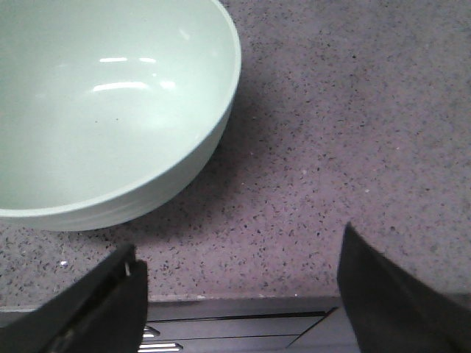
**Question:** So is the bowl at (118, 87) left of the fingers, or right of them? Return JSON.
**Answer:** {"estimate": "left"}

**Question:** How far should I advance the hand so its fingertips are level with the bowl? In millimeters, please. Return JSON.
**Answer:** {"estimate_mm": 214}

**Question:** From what the wrist cam shows, up or down to be dead-on the bowl? Return JSON.
**Answer:** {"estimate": "up"}

